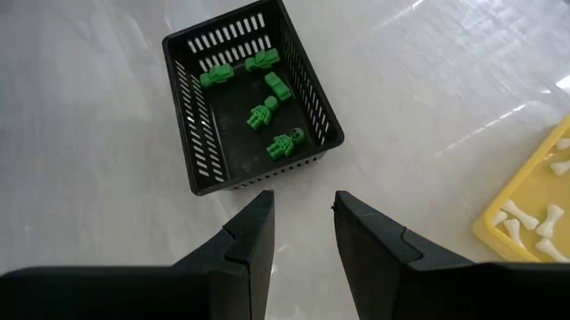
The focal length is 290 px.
The approach depth from the fingertips to the black basket at pixel x=230, y=163 is about 14.6 centimeters.
The Euclidean distance from the gripper fingertips to the yellow basket at pixel x=537, y=188 is 20.5 centimeters.
The black basket at pixel x=230, y=163 lies to the gripper's left.
